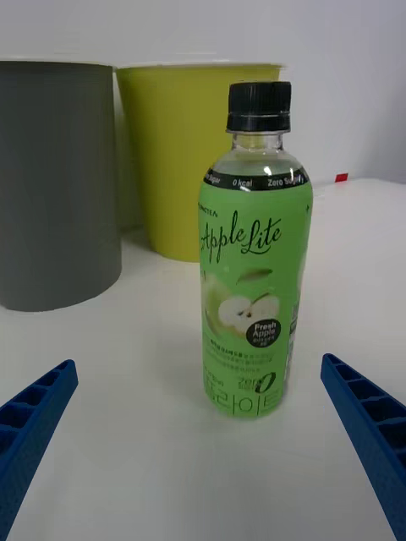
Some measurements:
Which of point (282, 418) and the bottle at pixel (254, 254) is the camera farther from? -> Point (282, 418) is further away.
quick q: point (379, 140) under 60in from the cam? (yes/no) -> yes
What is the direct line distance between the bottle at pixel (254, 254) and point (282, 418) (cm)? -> Around 12.8cm.
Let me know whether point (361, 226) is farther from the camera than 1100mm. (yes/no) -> no
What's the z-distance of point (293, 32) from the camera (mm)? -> The depth is 574mm.
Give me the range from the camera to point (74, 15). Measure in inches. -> 16.5in from the camera.
